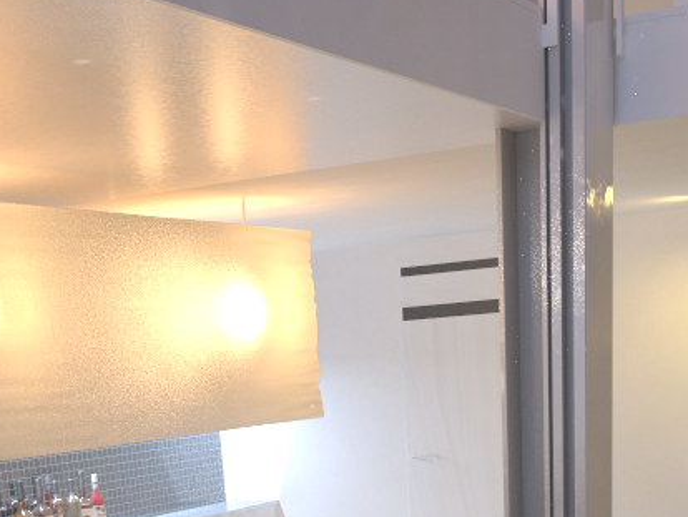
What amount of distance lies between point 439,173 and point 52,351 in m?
0.97

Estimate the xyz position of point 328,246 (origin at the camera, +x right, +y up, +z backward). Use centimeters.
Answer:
(-5, 3, -482)

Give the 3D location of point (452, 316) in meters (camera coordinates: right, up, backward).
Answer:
(0.35, -0.18, -4.74)

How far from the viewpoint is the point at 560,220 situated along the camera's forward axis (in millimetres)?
2557

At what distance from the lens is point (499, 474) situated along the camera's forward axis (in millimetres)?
4640

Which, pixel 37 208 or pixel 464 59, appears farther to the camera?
pixel 37 208

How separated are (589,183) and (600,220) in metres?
0.08

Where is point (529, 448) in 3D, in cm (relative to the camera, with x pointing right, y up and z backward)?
(35, -33, -264)

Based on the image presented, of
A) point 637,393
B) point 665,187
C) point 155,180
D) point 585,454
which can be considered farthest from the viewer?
point 637,393

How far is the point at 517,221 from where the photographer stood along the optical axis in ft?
8.76

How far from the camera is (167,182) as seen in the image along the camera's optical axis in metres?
2.97

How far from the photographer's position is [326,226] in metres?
4.14

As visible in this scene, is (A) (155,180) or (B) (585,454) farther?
(A) (155,180)

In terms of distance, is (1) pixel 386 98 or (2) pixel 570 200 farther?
(2) pixel 570 200

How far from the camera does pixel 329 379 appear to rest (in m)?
4.95

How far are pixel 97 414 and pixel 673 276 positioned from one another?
2255 millimetres

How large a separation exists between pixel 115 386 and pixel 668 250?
219cm

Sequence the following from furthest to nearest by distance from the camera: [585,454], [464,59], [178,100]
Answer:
[585,454]
[464,59]
[178,100]

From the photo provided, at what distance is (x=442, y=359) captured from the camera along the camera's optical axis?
4752mm

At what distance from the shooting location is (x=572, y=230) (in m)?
2.57

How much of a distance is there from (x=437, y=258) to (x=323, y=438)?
2.32ft

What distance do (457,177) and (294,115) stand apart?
3.18 ft

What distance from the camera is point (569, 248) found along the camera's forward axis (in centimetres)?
257
